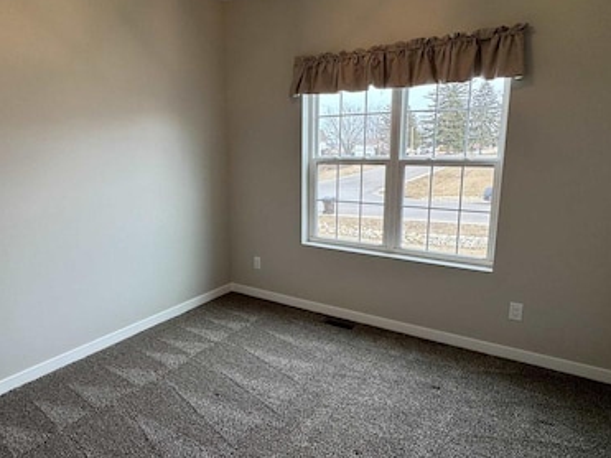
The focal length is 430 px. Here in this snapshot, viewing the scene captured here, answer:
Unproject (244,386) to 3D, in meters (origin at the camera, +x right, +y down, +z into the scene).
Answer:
(-0.37, 0.90, 2.44)

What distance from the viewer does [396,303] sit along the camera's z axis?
322 centimetres

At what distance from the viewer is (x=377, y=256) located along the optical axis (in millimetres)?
3226

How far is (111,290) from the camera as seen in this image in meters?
2.82

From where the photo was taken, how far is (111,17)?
2.60 meters

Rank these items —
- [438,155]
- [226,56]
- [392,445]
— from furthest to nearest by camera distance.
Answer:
[226,56] → [438,155] → [392,445]

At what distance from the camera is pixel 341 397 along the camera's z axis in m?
2.38

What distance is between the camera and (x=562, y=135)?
2550 millimetres

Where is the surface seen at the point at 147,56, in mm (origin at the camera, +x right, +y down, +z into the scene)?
(-1132, -1219, 2887)

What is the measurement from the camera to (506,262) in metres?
2.80

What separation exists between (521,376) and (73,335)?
108 inches

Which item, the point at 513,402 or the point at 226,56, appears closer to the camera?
the point at 513,402

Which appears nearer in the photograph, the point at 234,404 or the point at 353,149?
the point at 234,404

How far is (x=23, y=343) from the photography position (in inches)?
92.0

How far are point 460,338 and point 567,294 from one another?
69cm

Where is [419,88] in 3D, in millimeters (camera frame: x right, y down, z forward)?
(744, -953, 2965)

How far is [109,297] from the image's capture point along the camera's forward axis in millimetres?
2815

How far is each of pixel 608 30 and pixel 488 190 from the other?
100 centimetres

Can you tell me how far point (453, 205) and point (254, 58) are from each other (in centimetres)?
193

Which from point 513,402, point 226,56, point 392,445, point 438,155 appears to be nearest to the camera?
point 392,445

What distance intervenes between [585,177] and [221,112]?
262cm

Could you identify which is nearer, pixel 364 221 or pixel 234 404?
pixel 234 404

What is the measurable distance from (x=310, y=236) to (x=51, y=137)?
2.03 meters
